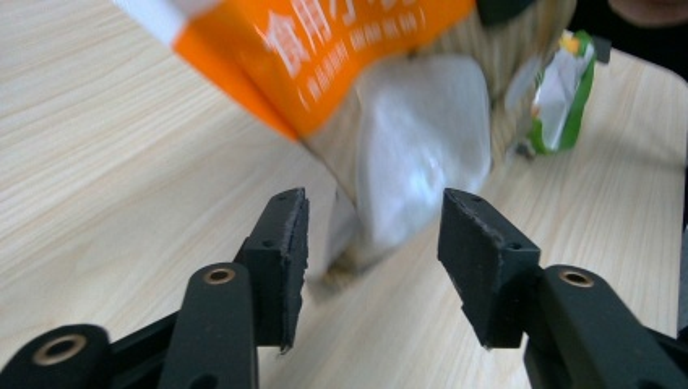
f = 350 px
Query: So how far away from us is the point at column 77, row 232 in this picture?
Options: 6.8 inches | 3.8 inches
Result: 6.8 inches
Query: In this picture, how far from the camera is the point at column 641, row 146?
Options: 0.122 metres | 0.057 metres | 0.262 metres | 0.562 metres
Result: 0.262 metres
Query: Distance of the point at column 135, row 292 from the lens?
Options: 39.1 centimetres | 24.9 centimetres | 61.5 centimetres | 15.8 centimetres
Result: 15.8 centimetres
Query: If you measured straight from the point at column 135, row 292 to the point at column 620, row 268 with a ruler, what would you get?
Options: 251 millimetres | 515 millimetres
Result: 251 millimetres
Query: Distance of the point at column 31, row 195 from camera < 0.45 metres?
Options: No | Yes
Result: Yes
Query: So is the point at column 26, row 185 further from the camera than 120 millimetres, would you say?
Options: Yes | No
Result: Yes
